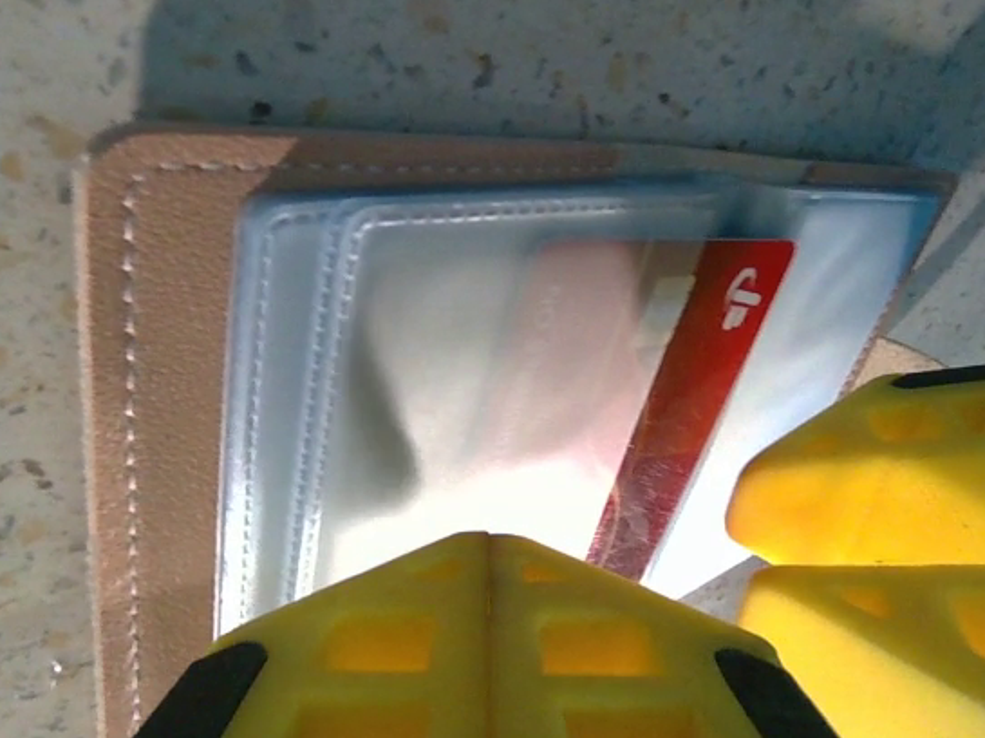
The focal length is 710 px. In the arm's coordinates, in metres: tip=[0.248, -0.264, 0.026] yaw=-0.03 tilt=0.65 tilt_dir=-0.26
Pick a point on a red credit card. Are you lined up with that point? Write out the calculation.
Red credit card: pixel (738, 270)
Spot straight below the gripper: (460, 538)
Error right in the image ≈ 0.050 m
Error up in the image ≈ 0.026 m
Image right, in the arm's axes = (cos(yaw), sin(yaw)) = (cos(-0.03), sin(-0.03)) = (1.000, -0.030)
Image up, in the arm's axes = (-sin(yaw), cos(yaw)) = (0.030, 1.000)
Move = error right × image right + error up × image up = 0.050 × (1.000, -0.030) + 0.026 × (0.030, 1.000) = (0.051, 0.024) m
Goal = tip + move = (0.248, -0.264) + (0.051, 0.024) = (0.299, -0.240) m
Length of the move = √(0.051² + 0.024²) = 0.056 m
Lined up (within 0.02 m)? 0.056 ≥ 0.02, so no
